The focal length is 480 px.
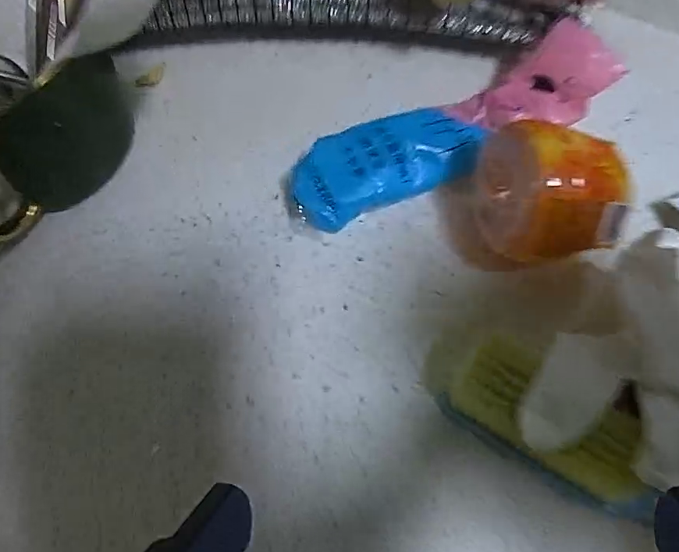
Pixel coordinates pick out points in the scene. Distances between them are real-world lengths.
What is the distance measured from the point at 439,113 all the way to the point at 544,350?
0.445 feet

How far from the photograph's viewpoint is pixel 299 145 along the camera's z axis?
0.257 meters

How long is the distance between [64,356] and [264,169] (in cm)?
14.0

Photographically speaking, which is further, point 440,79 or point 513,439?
point 440,79

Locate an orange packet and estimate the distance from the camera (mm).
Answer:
(548,205), 178 mm

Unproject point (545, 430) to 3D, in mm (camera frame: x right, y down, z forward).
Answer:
(76, 58, 160)

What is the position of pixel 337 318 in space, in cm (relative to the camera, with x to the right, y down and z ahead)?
(-0.1, 1.9, 20.9)

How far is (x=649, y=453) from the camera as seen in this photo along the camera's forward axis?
14.1 cm

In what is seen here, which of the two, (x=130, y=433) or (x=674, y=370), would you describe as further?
(x=130, y=433)

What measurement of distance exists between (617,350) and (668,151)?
0.605 ft

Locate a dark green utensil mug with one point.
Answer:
(60, 135)

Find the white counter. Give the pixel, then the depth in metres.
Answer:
[146, 322], 0.214 metres

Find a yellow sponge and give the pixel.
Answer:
(520,400)

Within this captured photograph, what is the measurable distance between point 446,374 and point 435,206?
3.39 inches

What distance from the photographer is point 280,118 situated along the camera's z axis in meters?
0.267

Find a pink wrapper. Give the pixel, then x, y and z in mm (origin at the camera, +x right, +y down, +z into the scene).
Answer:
[544,84], at (110, -114, 241)

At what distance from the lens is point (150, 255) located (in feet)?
0.756

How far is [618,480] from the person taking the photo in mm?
147

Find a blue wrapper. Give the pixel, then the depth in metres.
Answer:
(380,174), 0.221 metres

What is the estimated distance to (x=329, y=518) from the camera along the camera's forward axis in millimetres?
171

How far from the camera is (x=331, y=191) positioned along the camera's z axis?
0.217m

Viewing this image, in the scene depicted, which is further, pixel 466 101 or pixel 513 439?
pixel 466 101

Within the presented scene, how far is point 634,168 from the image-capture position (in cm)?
24.6
